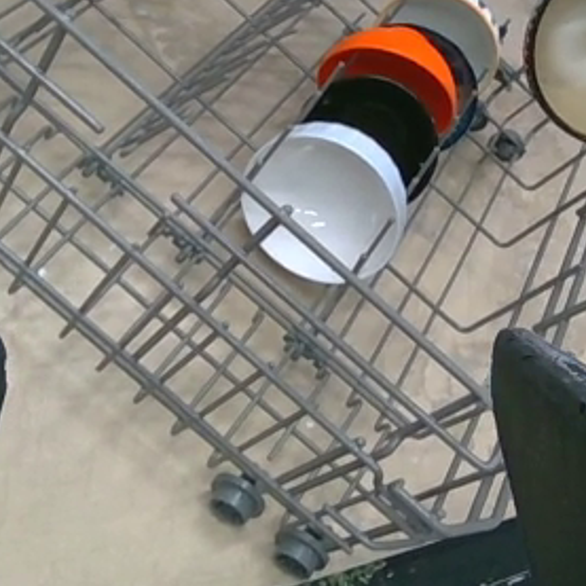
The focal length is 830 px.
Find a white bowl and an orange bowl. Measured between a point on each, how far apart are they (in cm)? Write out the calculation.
White bowl: at (443, 9), depth ≈ 69.4 cm
Orange bowl: at (396, 53), depth ≈ 61.1 cm
Difference in the image plane ≈ 7.3 cm
Depth difference = 69.4 - 61.1 = 8.3 cm
Distance = √(difference in the image plane² + depth difference²) = √(7.3² + 8.3²) = 11.1 cm
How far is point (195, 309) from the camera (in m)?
0.437
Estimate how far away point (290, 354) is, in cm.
58.1
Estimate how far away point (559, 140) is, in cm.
90.4
